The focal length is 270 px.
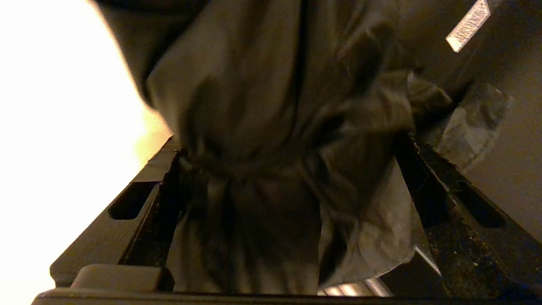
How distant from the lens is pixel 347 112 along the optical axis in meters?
0.096

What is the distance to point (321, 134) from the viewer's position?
9.9 cm
